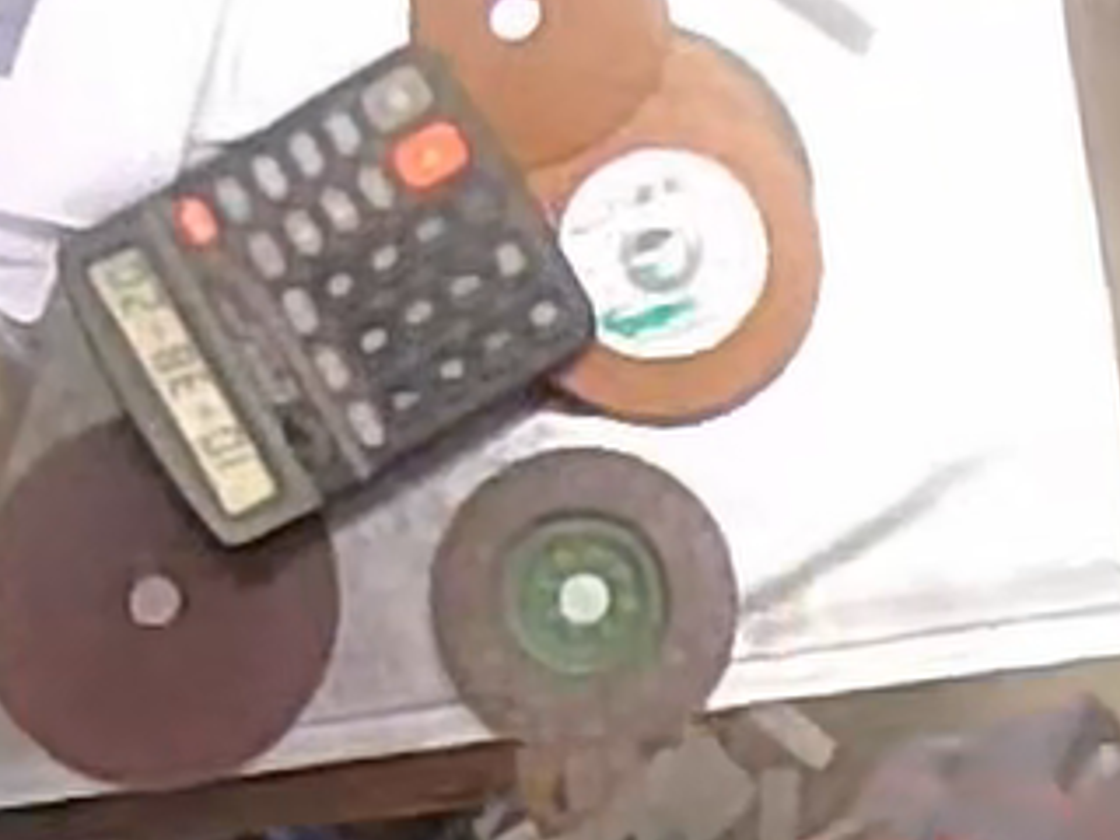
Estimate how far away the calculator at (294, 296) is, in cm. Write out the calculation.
Edges: (128, 423), (526, 183)
Actual size ≈ 15.1 cm
Apparent size = √((526 − 128)² + (423 − 183)²) = 465 px
Focal length ≈ 2610 px
Distance = focal length × actual size / apparent size = 2610 × 15.1 / 465 = 84.8 cm
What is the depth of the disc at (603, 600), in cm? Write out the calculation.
Edges: (427, 600), (740, 600)
Actual size ≈ 10.1 cm
Apparent size = 740 − 427 = 313 px
Distance = focal length × actual size / apparent size = 2610 × 10.1 / 313 = 84.2 cm
